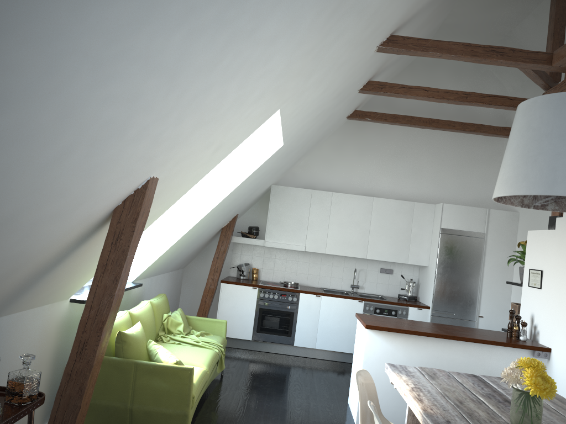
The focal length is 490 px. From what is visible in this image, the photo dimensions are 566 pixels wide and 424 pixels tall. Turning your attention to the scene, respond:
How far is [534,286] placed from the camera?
4838mm

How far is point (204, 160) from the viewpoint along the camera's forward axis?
3.36m

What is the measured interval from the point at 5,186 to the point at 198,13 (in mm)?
906

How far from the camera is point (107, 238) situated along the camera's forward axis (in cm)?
276

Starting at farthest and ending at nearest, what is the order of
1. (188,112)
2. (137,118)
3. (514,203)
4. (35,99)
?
(514,203)
(188,112)
(137,118)
(35,99)

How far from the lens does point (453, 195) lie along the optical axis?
7581 millimetres

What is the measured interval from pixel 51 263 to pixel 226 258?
490 centimetres

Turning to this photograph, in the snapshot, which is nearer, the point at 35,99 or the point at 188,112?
the point at 35,99

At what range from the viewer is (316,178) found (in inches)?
301

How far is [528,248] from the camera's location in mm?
5086

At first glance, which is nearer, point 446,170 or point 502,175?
point 502,175

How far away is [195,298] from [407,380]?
4.88 meters

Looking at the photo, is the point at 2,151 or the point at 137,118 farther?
the point at 137,118

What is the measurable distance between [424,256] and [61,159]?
6029 millimetres

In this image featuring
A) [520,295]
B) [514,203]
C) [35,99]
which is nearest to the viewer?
[35,99]

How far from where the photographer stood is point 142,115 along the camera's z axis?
2.05m

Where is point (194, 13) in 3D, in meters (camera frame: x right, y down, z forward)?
(-0.31, -0.69, 1.70)

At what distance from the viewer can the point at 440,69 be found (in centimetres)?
769

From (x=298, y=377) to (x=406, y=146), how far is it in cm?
392

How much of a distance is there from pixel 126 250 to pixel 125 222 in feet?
0.52

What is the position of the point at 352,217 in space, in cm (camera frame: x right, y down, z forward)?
(102, 8, 713)

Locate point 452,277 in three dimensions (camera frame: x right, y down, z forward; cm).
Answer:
(233, 90, 674)

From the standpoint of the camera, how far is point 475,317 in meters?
6.70
